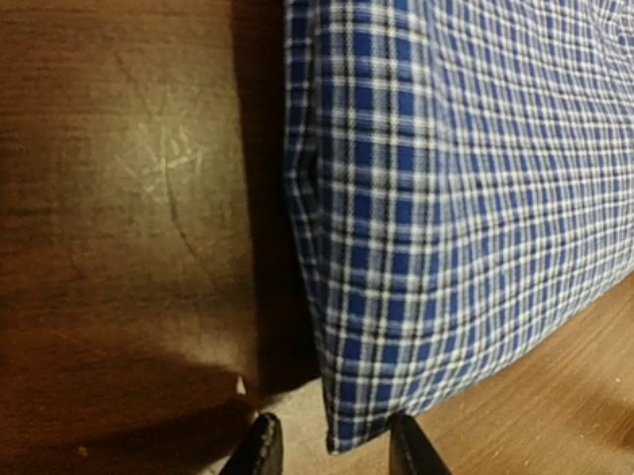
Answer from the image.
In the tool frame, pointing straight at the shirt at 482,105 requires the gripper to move up.
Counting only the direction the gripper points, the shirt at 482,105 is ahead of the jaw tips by 3.8 centimeters.
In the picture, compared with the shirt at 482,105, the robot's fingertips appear lower.
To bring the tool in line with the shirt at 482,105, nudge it right.
